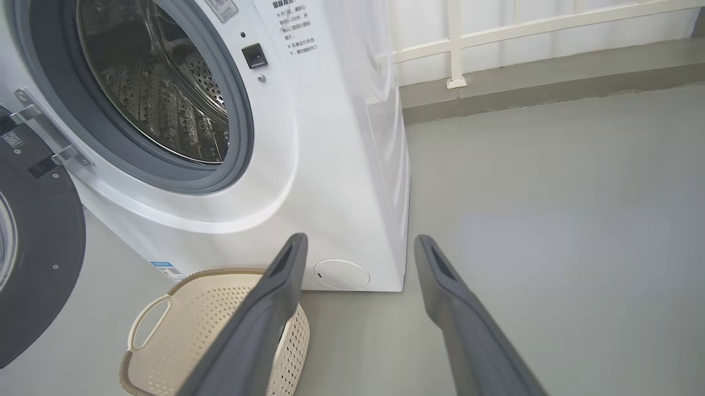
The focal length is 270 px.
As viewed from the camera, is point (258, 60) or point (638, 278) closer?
point (258, 60)

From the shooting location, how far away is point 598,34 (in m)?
0.92

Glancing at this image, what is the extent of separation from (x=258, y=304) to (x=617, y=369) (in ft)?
1.72

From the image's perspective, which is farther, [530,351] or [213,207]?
[213,207]

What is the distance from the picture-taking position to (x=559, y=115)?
83.3 cm

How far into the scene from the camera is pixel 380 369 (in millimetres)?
441

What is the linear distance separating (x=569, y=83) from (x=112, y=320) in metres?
1.52

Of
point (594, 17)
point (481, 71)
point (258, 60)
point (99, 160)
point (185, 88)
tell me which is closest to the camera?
point (258, 60)

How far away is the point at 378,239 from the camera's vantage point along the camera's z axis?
42.9 centimetres

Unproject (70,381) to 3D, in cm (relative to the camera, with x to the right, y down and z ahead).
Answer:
(-66.0, 43.2, 57.3)

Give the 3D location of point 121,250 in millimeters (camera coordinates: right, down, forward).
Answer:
(-719, 169, 809)

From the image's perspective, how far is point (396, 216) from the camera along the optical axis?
49.5 cm

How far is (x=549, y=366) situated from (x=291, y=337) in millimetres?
380

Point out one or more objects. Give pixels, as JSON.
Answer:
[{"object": "door", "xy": [44, 248]}]

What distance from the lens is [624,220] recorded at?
0.52 metres

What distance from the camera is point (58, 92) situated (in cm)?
37.4

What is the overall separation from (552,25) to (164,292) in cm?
143.1

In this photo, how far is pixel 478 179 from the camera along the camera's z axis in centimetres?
72.5
